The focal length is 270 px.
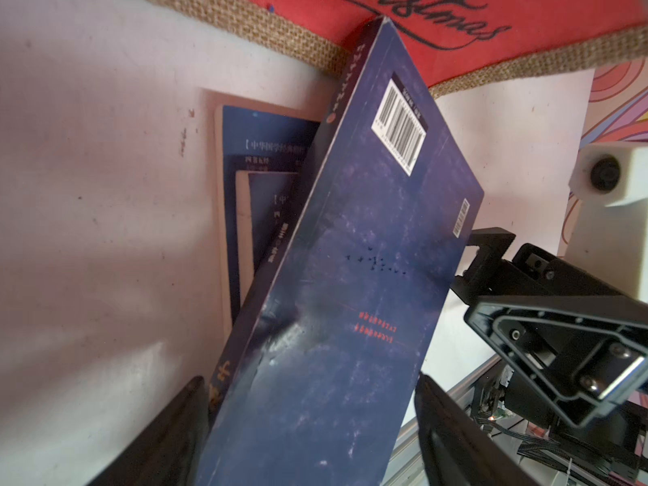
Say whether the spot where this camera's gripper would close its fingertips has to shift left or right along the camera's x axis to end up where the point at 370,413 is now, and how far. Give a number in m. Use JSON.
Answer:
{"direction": "right", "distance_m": 0.031}

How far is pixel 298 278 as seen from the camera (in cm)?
10.9

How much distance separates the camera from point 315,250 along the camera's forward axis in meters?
0.112

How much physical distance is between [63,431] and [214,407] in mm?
53

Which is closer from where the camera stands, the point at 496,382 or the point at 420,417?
the point at 420,417

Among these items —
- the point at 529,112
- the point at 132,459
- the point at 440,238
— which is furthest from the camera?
the point at 529,112

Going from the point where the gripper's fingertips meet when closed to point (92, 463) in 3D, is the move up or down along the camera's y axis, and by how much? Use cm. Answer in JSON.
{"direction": "down", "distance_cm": 2.9}

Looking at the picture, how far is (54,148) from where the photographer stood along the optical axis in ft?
0.252

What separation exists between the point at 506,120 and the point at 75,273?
1.206ft

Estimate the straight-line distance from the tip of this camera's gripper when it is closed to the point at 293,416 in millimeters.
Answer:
31

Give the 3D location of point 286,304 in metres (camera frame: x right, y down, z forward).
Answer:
(-0.015, 0.023, 0.107)

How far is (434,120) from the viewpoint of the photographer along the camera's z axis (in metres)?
0.153

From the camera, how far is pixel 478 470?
0.207 ft

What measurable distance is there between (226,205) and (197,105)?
37 millimetres

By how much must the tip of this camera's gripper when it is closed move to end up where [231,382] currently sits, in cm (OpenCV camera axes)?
(-2.8, -0.3, 0.0)

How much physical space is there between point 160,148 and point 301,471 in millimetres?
143

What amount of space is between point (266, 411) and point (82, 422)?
0.215 ft

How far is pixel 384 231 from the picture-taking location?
140 millimetres

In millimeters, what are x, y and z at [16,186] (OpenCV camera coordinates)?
(-89, -15, 73)

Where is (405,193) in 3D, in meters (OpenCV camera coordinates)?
(0.043, -0.025, 0.146)

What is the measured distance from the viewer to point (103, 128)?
8.3 cm

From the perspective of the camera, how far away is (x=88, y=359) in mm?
92

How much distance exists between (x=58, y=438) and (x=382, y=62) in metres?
0.183

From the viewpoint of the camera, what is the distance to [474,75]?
157 millimetres

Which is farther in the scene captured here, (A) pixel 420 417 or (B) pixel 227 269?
(B) pixel 227 269

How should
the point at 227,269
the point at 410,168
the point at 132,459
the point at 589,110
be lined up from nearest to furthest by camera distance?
the point at 132,459 → the point at 227,269 → the point at 410,168 → the point at 589,110

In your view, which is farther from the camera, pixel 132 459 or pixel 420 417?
pixel 420 417
